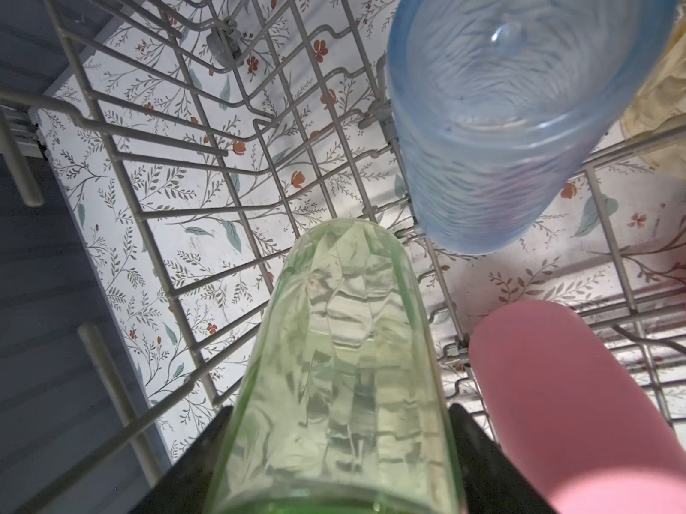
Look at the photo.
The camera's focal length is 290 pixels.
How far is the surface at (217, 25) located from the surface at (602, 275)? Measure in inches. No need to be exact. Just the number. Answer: 14
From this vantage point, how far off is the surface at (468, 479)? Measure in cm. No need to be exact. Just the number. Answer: 7
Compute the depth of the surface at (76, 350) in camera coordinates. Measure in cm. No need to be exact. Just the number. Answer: 42
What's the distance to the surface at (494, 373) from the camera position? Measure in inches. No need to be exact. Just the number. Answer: 7
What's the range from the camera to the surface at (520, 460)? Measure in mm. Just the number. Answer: 138
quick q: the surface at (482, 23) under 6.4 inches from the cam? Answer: yes
